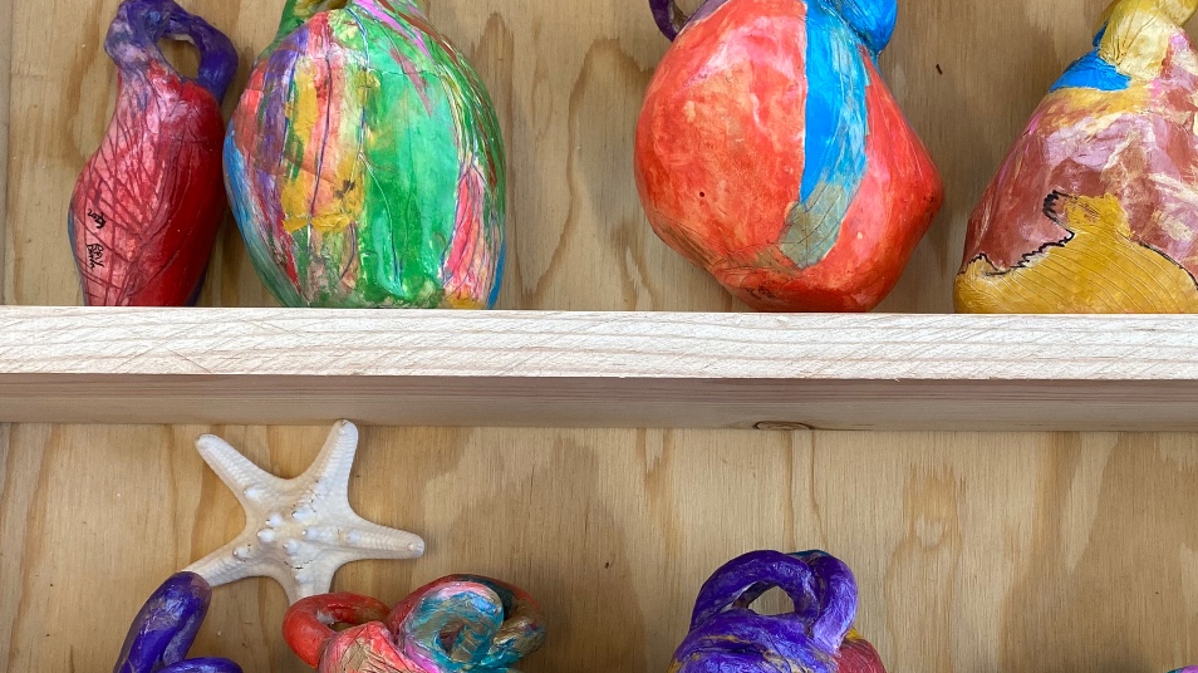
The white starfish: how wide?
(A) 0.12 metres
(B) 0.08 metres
B
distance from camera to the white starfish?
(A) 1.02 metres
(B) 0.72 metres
B
